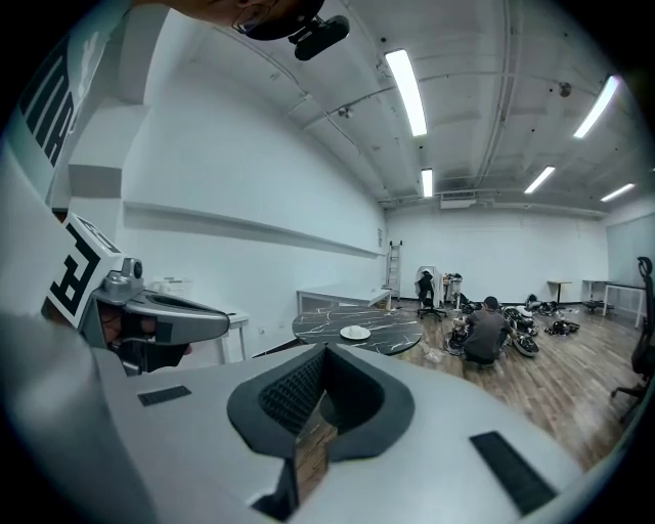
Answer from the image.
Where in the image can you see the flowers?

Not in view.

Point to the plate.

(x=356, y=332)

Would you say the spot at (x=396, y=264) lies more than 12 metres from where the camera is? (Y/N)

N.

